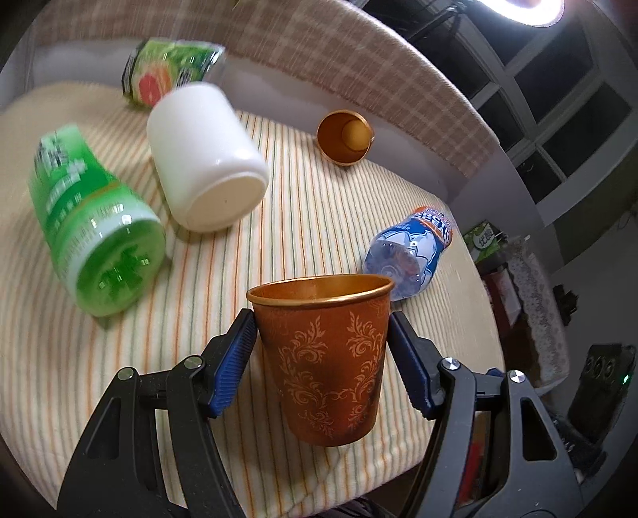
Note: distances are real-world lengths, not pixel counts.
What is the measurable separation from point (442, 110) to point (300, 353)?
0.44 m

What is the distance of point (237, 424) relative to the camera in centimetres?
11.4

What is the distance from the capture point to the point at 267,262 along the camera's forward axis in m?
0.18

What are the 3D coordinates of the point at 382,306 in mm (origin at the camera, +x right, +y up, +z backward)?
(26, -22, -98)

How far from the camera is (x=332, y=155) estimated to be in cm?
31.1

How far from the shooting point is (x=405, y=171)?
1.537 ft

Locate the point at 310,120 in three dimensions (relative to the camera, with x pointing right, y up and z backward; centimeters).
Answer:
(-1.5, 20.6, -34.5)

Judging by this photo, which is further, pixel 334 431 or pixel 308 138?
pixel 308 138

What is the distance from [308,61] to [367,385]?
355 mm

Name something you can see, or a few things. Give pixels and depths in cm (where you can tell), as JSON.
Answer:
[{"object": "clear green-labelled bottle", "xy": [93, 216]}, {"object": "copper-orange patterned cup", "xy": [325, 359], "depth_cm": 8.9}, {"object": "white jar", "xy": [203, 159], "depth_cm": 11.7}]

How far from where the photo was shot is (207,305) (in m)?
0.14

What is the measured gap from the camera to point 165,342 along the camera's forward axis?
11.7 centimetres

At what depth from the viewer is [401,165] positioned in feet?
1.48

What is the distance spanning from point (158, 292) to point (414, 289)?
0.633ft

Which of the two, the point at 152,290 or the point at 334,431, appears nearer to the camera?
the point at 334,431

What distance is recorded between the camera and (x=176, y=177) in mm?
120

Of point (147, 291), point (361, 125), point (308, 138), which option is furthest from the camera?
point (308, 138)

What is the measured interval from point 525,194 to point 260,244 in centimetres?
84.9
